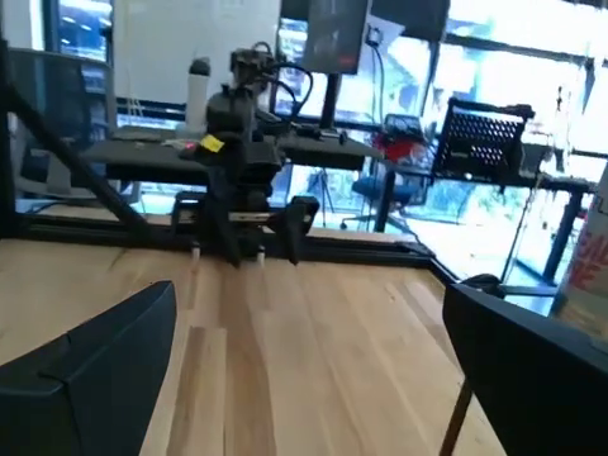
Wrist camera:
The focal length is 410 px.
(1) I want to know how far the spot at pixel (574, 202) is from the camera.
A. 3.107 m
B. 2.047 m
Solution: A. 3.107 m
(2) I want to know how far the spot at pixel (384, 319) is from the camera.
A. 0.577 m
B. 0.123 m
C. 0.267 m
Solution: A. 0.577 m
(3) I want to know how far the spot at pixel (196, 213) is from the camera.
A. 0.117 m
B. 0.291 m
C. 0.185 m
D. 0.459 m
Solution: D. 0.459 m
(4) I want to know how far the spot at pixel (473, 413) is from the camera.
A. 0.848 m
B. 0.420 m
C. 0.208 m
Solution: B. 0.420 m
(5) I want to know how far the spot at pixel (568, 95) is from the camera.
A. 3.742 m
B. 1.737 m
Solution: A. 3.742 m
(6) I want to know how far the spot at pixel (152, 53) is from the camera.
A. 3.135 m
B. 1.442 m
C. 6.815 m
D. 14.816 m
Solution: A. 3.135 m
